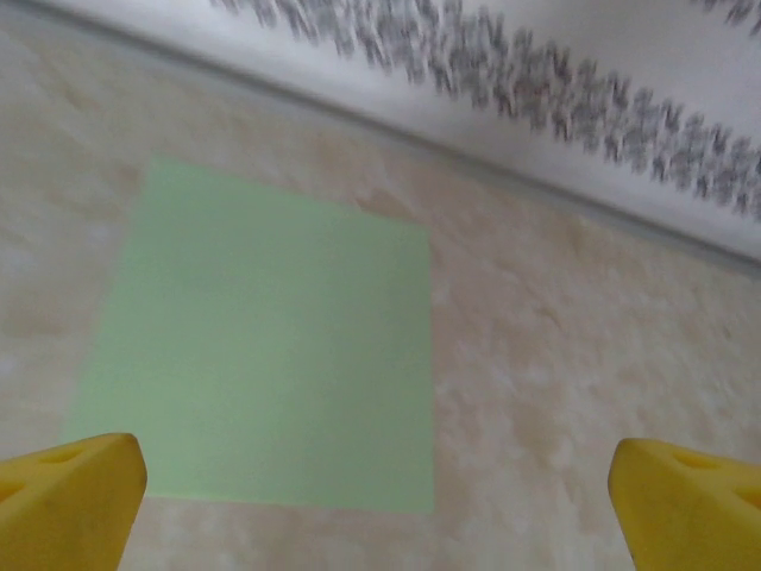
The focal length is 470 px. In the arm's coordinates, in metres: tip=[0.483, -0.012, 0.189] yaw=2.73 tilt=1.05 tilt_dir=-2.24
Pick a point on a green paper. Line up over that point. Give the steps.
Green paper: pixel (259, 356)
Where the gripper would land: (233, 520)
Offset right in the picture ≈ 0.000 m
Offset up in the picture ≈ 0.084 m
Picture right, in the arm's axes = (cos(yaw), sin(yaw)) = (cos(2.73), sin(2.73)) = (-0.916, 0.400)
Picture up, in the arm's axes = (-sin(yaw), cos(yaw)) = (-0.400, -0.916)
Move = offset right · picture right + offset up · picture up = 0.000 · (-0.916, 0.400) + 0.084 · (-0.400, -0.916) = (-0.034, -0.077) m
New position = tip + move = (0.483, -0.012) + (-0.034, -0.077) = (0.449, -0.089) m
Length of the move = √((-0.034)² + (-0.077)²) = 0.084 m
Lined up before the move (within 0.02 m)? 0.084 ≥ 0.02, so no
